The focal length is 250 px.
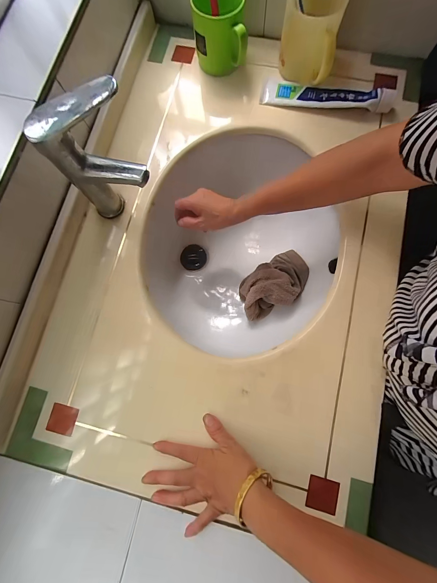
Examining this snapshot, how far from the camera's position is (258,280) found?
1.552ft

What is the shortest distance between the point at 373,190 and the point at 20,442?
1.957 feet

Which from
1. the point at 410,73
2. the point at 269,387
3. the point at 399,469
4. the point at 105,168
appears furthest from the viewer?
the point at 410,73

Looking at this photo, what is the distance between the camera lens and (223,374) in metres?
0.373

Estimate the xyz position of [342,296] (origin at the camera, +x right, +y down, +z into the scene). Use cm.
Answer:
(19.0, 0.8, 39.1)

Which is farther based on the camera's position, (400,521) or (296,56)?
(296,56)

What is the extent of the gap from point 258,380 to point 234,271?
29.1 centimetres

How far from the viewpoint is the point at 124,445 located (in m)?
0.357

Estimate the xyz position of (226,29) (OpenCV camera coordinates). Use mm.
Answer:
(13, -409, 397)

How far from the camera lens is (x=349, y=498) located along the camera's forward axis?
1.077 ft

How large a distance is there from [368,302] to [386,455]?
27.2 centimetres

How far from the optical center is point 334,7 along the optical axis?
383mm

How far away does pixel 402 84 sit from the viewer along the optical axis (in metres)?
0.455

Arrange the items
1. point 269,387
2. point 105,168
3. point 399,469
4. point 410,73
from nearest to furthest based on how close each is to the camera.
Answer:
point 105,168
point 269,387
point 399,469
point 410,73

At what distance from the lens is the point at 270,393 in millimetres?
361

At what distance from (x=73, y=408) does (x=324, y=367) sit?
37.3cm

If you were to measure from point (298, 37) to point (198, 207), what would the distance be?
0.291 meters

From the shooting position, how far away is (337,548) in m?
0.226

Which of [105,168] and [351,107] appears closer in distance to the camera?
[105,168]

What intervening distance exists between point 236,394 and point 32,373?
30.8cm

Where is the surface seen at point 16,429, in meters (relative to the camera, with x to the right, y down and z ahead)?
(-0.287, 0.196, 0.362)

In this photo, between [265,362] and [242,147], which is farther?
[242,147]

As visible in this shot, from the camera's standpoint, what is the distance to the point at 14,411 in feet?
1.200
